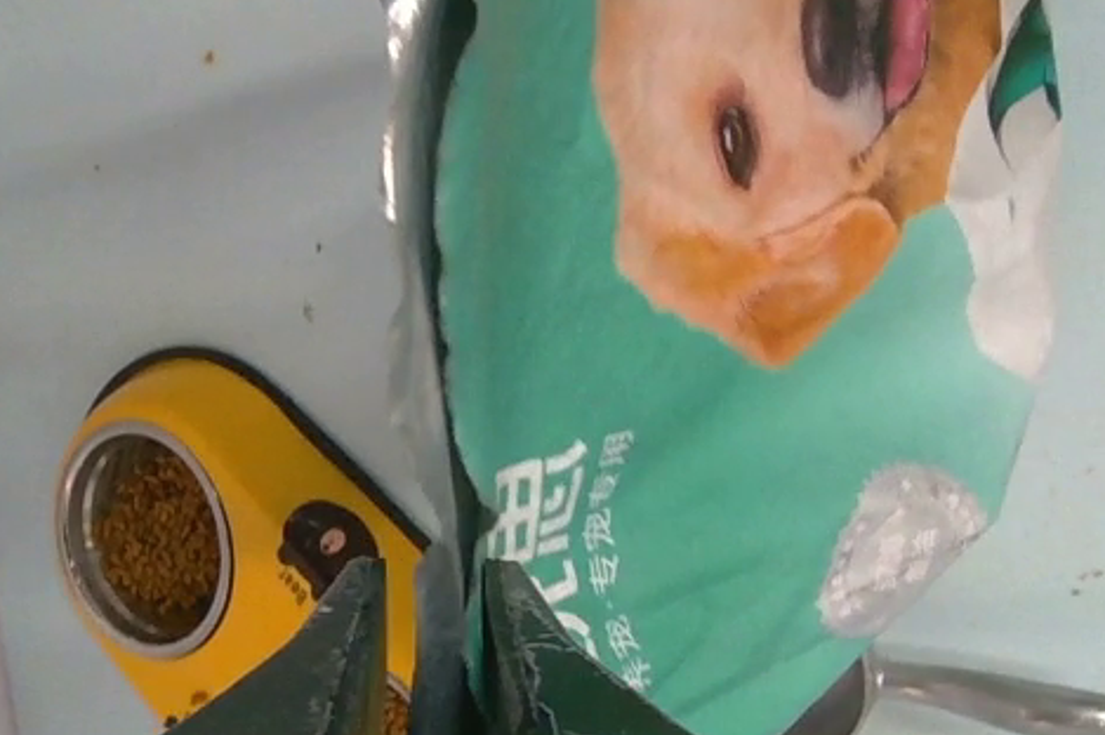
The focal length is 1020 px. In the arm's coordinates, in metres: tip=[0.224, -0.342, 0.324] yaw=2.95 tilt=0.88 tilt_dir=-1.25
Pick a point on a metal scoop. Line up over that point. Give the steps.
Metal scoop: at (1040, 710)
Spot straight below the gripper: (836, 406)
Gap right in the picture ≈ 0.080 m
Gap up in the picture ≈ -0.100 m
Picture right, in the arm's axes = (cos(yaw), sin(yaw)) = (cos(2.95), sin(2.95)) = (-0.982, 0.190)
Picture up, in the arm's axes = (-sin(yaw), cos(yaw)) = (-0.190, -0.982)
Move = gap right × picture right + gap up × picture up = 0.080 × (-0.982, 0.190) + (-0.100) × (-0.190, -0.982) = (-0.060, 0.113) m
New position = tip + move = (0.224, -0.342) + (-0.060, 0.113) = (0.164, -0.229) m
Length of the move = √((-0.060)² + 0.113²) = 0.128 m
Already lined up (within 0.02 m)? 0.128 ≥ 0.02, so no
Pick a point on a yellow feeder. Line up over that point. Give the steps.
Yellow feeder: at (222, 510)
Spot straight below the gripper: (836, 406)
Gap right in the picture ≈ -0.290 m
Gap up in the picture ≈ -0.062 m
Picture right, in the arm's axes = (cos(yaw), sin(yaw)) = (cos(2.95), sin(2.95)) = (-0.982, 0.190)
Picture up, in the arm's axes = (-sin(yaw), cos(yaw)) = (-0.190, -0.982)
Move = gap right × picture right + gap up × picture up = -0.290 × (-0.982, 0.190) + (-0.062) × (-0.190, -0.982) = (0.297, 0.006) m
New position = tip + move = (0.224, -0.342) + (0.297, 0.006) = (0.521, -0.336) m
Length of the move = √(0.297² + 0.006²) = 0.297 m
Already lined up (within 0.02 m)? 0.297 ≥ 0.02, so no
